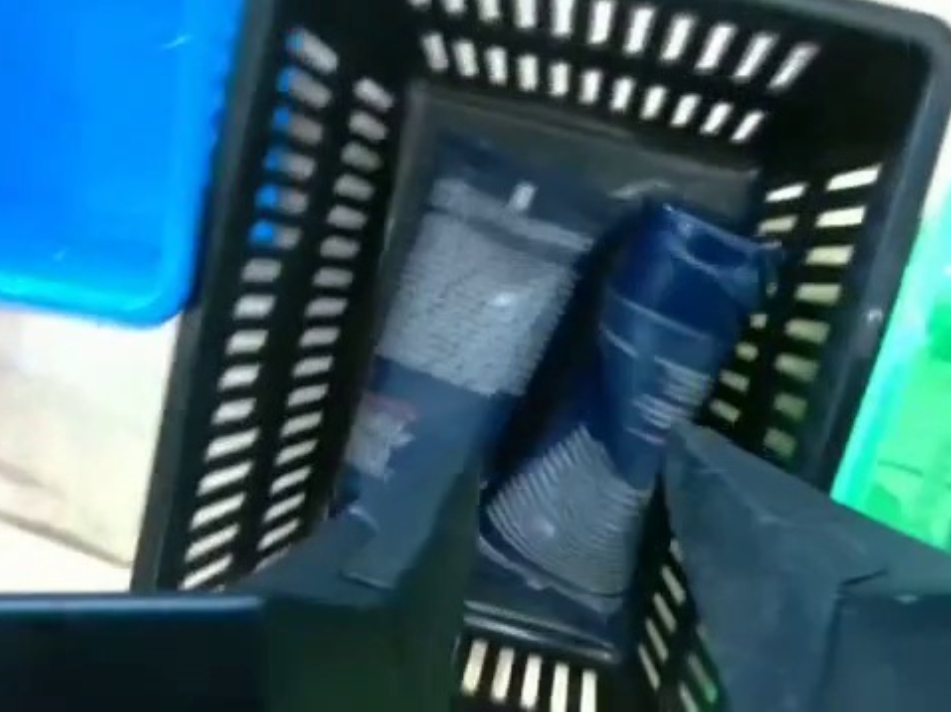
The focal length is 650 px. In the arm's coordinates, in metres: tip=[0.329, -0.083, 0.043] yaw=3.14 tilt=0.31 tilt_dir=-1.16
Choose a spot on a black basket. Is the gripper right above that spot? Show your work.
Black basket: at (786, 84)
Where the gripper would land: (591, 429)
Gap right in the image: about 0.035 m
Gap up in the image: about 0.067 m
Image right, in the arm's axes = (cos(yaw), sin(yaw)) = (cos(3.14), sin(3.14)) = (-1.000, 0.002)
Image up, in the arm's axes = (-sin(yaw), cos(yaw)) = (-0.002, -1.000)
Move = gap right * image right + gap up * image up = 0.035 * (-1.000, 0.002) + 0.067 * (-0.002, -1.000) = (-0.035, -0.067) m
New position = tip + move = (0.329, -0.083) + (-0.035, -0.067) = (0.294, -0.150) m
Distance to move = sqrt((-0.035)^2 + (-0.067)^2) = 0.076 m
Lined up (within 0.02 m)? 0.076 >= 0.02, so no
